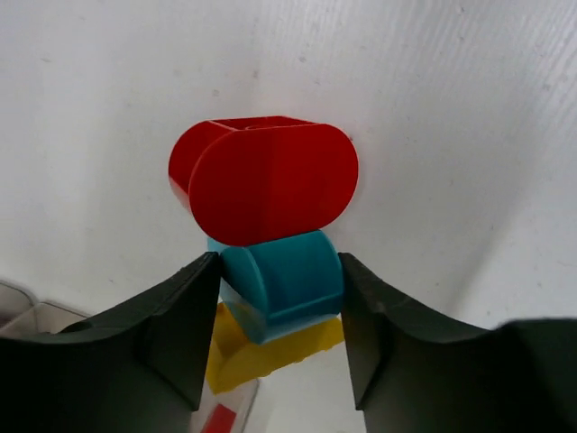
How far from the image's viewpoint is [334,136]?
11.6cm

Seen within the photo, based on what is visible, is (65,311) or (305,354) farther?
(65,311)

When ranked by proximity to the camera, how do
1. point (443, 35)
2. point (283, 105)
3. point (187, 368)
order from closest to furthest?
1. point (187, 368)
2. point (443, 35)
3. point (283, 105)

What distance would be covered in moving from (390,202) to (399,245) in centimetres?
2.2

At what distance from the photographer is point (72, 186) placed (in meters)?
0.190

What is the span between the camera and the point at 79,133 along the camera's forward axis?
0.578 feet

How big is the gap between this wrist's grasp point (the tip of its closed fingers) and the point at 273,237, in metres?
0.029

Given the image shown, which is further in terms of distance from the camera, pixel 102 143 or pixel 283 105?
pixel 102 143

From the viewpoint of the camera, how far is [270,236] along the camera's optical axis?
0.121m

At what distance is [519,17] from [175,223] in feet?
0.560

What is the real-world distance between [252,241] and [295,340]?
0.162 feet

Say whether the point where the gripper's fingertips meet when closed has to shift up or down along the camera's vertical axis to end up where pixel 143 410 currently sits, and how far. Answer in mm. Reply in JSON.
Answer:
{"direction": "down", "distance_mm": 25}

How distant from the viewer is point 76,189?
190mm

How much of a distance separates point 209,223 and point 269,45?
83 mm

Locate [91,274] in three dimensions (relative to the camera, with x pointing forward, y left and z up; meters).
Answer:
(0.212, 0.121, -0.032)

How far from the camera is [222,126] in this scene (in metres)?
0.110

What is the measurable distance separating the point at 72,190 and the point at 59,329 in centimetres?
10.4

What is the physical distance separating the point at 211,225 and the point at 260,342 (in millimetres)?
48

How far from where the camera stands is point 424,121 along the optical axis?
0.466 ft

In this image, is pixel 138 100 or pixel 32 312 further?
pixel 32 312

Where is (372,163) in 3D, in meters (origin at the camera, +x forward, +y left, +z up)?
(0.153, -0.035, 0.025)

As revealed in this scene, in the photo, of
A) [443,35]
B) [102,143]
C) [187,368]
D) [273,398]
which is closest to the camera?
[187,368]

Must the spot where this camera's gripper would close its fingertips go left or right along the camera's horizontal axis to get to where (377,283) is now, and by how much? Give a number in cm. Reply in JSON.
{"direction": "right", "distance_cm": 3.2}

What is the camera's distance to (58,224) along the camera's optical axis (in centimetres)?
20.2

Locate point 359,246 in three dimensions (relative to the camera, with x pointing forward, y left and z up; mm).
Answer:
(169, -33, -12)

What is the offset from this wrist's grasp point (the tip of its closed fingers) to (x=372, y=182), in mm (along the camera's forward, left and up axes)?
(7, -42, 33)

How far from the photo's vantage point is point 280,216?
0.119 meters
